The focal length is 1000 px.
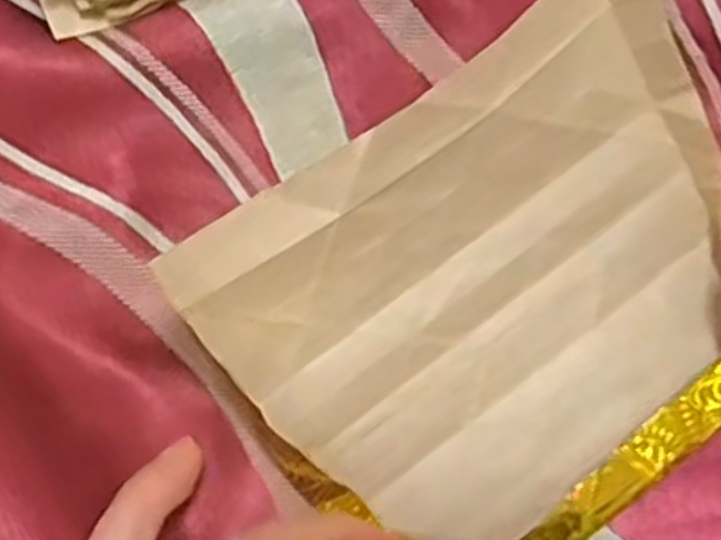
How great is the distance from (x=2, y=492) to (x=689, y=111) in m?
0.201

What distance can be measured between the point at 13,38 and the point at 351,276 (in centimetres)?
11.9

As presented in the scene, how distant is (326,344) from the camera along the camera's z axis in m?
0.242

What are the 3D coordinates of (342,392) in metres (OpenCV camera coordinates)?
(-0.005, 0.031, 0.246)

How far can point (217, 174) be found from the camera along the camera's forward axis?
268 mm

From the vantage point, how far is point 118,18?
0.268 m

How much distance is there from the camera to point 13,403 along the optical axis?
0.829 feet

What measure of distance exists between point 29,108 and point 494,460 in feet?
0.510

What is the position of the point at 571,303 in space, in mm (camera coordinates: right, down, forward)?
(54, 9, 261)

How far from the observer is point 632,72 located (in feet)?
0.847

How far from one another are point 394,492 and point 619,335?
0.072 meters

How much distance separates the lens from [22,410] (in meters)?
0.252

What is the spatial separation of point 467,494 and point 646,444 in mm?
46

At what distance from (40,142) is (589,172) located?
14.4cm

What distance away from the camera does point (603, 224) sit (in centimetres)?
26.1

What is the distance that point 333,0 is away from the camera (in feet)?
0.898

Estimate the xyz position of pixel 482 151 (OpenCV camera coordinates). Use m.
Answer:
(0.028, -0.028, 0.240)

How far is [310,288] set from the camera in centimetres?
23.5
